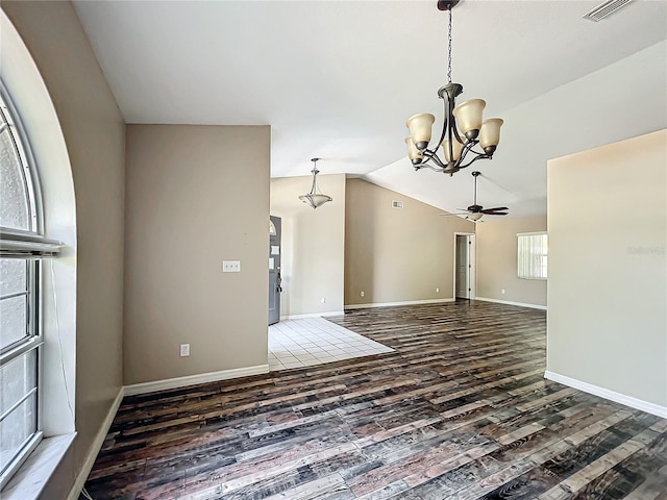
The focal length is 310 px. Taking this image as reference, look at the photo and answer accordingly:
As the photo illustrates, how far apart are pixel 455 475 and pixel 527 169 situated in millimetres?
5103

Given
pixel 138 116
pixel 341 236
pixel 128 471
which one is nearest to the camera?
pixel 128 471

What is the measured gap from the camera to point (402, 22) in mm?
1836

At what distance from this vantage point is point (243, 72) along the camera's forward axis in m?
2.26

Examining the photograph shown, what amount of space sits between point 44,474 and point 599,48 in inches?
163

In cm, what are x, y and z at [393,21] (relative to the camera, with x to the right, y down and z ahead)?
(35, -134, 182)

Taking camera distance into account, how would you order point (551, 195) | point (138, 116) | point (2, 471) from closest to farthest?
point (2, 471)
point (138, 116)
point (551, 195)

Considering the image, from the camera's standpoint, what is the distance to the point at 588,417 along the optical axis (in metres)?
2.54

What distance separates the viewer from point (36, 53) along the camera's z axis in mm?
1227

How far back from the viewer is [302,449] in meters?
2.07

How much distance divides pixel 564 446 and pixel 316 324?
4.17m

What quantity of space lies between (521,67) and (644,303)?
2.27 meters

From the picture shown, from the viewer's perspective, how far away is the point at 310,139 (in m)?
3.91

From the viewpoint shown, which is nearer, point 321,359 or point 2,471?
point 2,471

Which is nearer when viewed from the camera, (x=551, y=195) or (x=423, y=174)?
(x=551, y=195)

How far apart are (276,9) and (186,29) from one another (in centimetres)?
56

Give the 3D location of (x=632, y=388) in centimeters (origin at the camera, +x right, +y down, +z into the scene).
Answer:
(265, 123, 274)

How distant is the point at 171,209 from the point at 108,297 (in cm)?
100

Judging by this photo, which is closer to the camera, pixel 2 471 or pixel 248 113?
pixel 2 471

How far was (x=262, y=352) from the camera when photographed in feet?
11.0

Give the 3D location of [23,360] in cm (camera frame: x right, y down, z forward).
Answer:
(-147, 53, 147)

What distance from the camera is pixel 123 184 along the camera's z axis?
2.78m

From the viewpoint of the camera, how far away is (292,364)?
369 cm
